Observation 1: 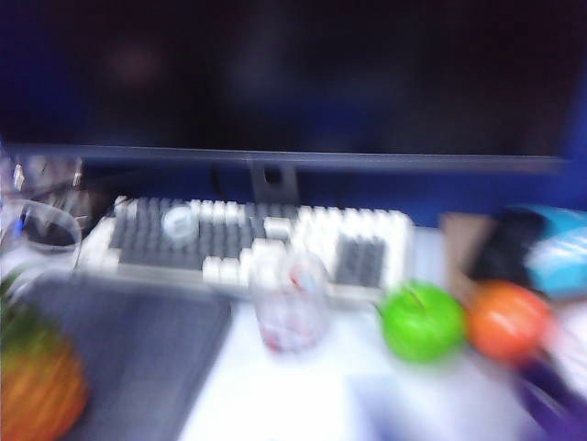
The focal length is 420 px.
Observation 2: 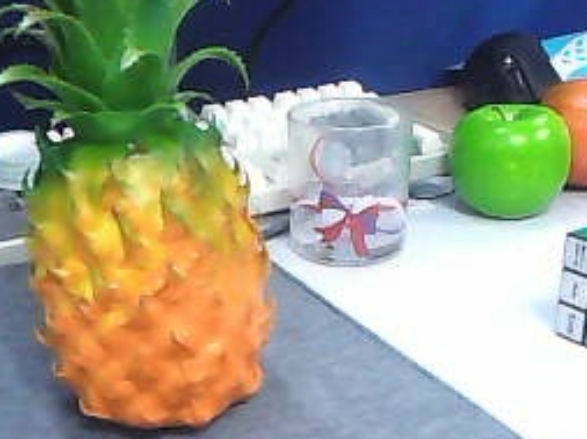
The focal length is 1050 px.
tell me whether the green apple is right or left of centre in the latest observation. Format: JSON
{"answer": "right"}

